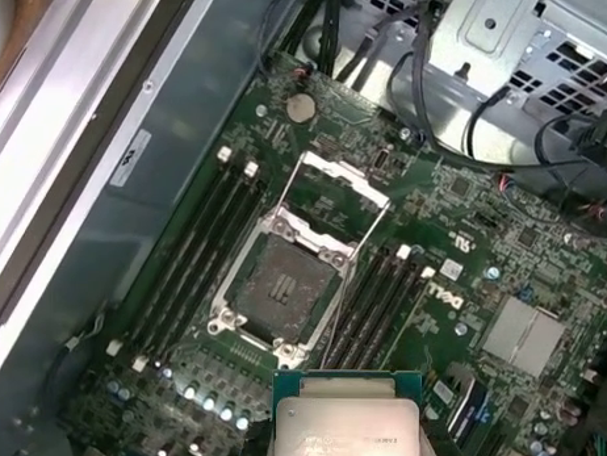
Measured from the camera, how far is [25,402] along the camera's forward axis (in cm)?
28.8

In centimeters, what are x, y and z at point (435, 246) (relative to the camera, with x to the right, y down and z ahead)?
(9.1, 1.3, 35.9)

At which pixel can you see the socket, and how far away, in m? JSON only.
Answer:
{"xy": [283, 288], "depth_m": 0.357}

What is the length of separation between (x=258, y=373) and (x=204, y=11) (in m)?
0.236

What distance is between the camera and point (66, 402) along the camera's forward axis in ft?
1.149

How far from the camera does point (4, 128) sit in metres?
0.386

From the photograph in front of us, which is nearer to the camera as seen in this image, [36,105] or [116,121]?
[116,121]

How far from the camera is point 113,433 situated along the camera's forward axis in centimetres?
35.6

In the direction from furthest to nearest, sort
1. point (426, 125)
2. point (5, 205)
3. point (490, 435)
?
1. point (5, 205)
2. point (490, 435)
3. point (426, 125)

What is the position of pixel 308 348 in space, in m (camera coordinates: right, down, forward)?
(0.003, 0.082, 0.355)

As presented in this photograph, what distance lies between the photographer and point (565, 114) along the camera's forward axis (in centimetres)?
36.9

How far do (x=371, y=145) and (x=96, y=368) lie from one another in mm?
243

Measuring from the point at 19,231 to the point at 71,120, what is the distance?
0.297ft

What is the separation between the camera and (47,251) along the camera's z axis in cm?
21.1

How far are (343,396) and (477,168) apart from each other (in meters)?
0.242

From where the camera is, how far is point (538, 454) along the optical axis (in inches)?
13.63

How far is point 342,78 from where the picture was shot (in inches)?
14.81

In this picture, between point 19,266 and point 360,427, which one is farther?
point 19,266
